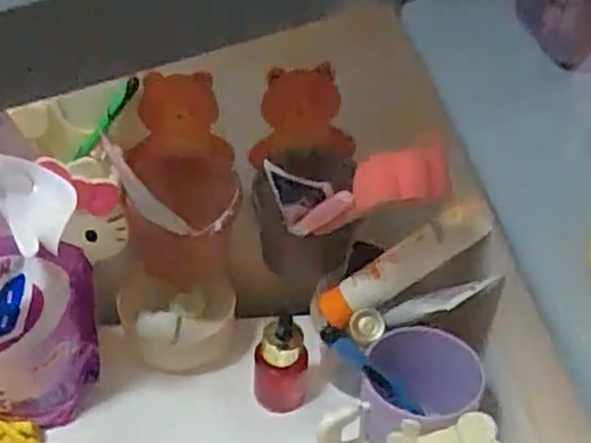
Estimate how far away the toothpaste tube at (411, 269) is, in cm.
60.6
